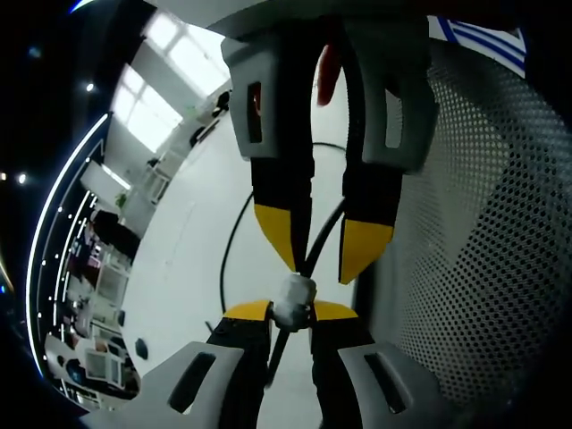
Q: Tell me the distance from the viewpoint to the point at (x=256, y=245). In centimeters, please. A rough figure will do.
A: Close to 35 cm.
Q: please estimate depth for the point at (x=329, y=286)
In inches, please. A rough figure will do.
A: Somewhere near 9 in.
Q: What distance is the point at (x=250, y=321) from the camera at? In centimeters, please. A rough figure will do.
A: It's 8 cm away.
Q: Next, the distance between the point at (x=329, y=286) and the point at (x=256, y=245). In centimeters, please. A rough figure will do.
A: The distance is about 17 cm.
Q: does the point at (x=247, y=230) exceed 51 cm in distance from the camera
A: No
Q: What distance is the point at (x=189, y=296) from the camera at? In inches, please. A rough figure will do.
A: Somewhere near 15 in.
